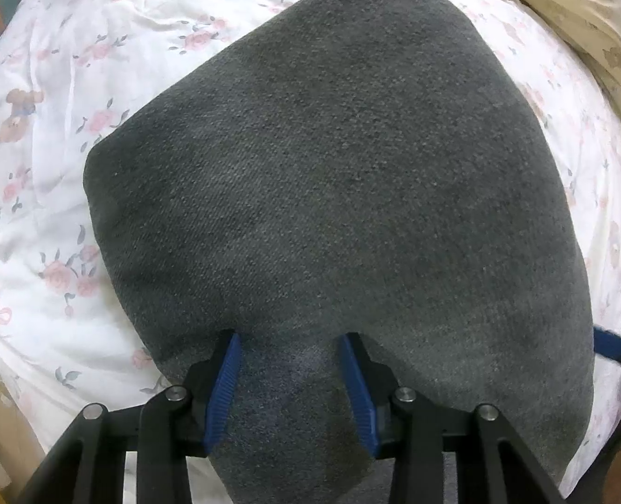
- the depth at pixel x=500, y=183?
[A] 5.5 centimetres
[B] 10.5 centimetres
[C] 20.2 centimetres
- B
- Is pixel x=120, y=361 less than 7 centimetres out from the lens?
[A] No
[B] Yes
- A
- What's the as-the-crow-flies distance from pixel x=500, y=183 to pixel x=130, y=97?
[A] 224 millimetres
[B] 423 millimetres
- A
